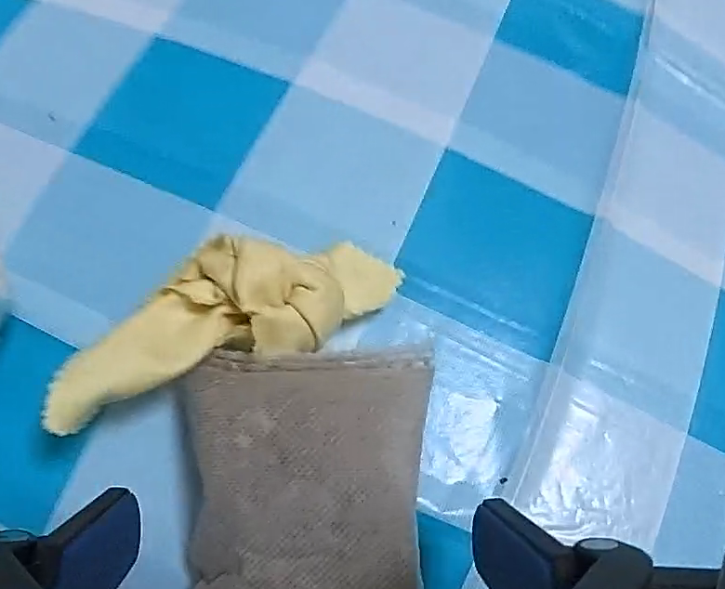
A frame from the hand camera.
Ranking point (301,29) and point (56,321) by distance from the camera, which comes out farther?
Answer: point (301,29)
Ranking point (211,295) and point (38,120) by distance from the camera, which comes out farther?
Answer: point (38,120)
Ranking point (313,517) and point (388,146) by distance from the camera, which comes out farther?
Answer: point (388,146)
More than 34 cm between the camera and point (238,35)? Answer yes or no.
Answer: no
